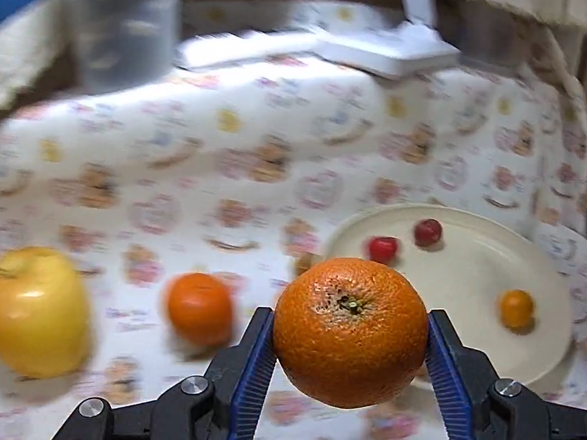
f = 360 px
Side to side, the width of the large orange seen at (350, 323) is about 4.6 cm.
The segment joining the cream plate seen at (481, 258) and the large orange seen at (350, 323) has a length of 23.7 cm.
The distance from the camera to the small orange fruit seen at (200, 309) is 20.1 cm.
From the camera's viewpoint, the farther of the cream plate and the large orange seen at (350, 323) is the cream plate.
